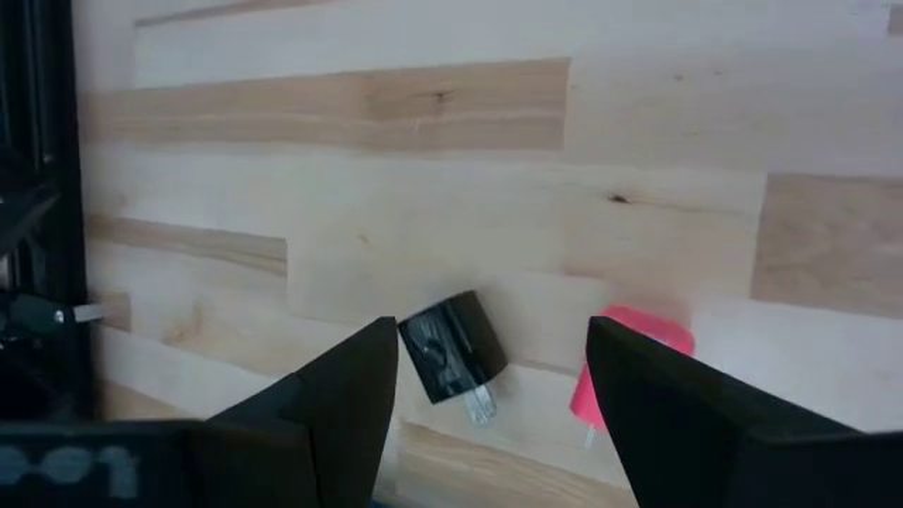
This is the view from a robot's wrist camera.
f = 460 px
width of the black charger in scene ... 3.8 cm
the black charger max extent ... 5.5 cm
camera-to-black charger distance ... 18.7 cm
